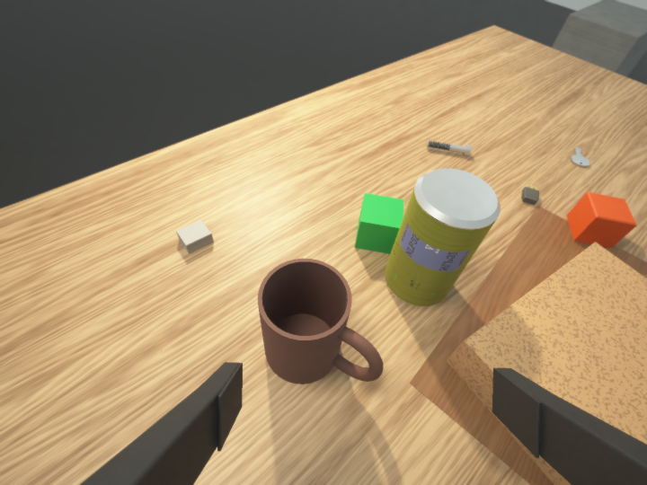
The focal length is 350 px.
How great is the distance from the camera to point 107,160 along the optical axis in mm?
1684

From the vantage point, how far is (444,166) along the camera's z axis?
0.49 meters

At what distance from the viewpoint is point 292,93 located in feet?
7.19

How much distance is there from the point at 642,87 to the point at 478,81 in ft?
1.11

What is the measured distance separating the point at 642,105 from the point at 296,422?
80.5cm

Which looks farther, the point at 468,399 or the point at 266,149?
the point at 266,149

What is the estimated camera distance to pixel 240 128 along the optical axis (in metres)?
0.51

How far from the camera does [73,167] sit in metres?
1.64

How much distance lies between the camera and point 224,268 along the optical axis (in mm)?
358

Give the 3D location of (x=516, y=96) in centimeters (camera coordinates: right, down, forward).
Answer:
(34.4, -26.1, 63.3)

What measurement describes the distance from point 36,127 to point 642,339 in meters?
2.39

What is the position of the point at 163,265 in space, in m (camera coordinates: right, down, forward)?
(-0.160, 0.023, 0.355)

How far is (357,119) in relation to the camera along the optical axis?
0.55 metres

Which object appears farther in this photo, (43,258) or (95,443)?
(43,258)

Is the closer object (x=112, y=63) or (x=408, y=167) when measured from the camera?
(x=408, y=167)

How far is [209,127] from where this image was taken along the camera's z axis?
1.91 metres

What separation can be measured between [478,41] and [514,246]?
599 mm
